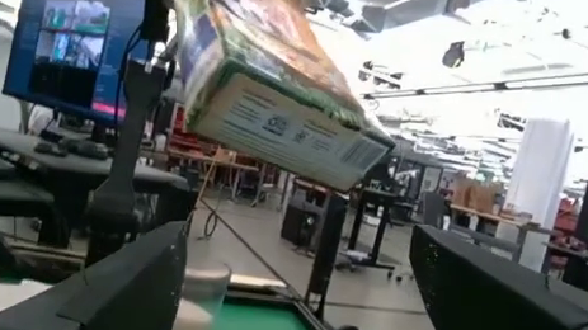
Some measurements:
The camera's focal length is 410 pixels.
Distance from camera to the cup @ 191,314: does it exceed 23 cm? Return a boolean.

true

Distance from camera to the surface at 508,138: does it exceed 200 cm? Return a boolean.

true

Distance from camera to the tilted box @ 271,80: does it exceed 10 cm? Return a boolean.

true

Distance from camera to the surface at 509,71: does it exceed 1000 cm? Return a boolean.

false

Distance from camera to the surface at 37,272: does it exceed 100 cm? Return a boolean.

false

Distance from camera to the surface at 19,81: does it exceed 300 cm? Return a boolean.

false

